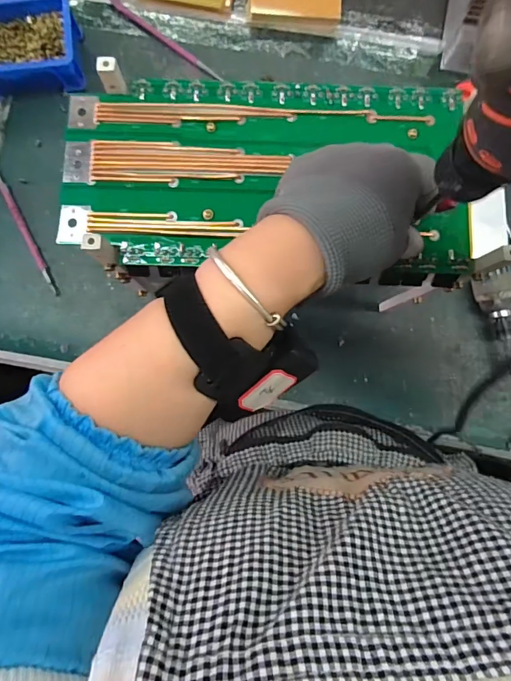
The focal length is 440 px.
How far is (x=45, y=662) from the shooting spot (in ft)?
0.594

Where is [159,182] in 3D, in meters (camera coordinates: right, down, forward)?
(-0.068, -0.114, 0.300)

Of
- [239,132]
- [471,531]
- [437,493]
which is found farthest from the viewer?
[239,132]

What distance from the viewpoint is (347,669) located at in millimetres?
164

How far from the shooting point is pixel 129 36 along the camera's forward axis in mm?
537

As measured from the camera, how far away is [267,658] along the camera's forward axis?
0.163 meters

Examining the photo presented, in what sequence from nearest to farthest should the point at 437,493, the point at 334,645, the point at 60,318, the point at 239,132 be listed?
the point at 334,645 → the point at 437,493 → the point at 239,132 → the point at 60,318

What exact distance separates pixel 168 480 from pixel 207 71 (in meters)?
0.517

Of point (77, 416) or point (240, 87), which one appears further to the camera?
point (240, 87)

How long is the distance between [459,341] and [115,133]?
437mm

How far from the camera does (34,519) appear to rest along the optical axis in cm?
19.7

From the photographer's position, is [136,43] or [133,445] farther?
[136,43]

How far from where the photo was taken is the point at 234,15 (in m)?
0.543

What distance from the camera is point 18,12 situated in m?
0.507

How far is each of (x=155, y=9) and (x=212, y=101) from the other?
14.39 inches

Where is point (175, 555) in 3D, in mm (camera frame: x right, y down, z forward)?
(-36, 95, 204)

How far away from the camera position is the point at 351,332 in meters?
0.521

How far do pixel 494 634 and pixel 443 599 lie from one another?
0.019 m

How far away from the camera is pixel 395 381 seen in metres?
0.522

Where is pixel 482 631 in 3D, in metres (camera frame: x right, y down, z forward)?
(0.083, 0.105, 0.172)

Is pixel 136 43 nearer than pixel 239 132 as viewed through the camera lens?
No

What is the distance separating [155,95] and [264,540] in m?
0.297

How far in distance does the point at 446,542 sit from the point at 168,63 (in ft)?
1.945
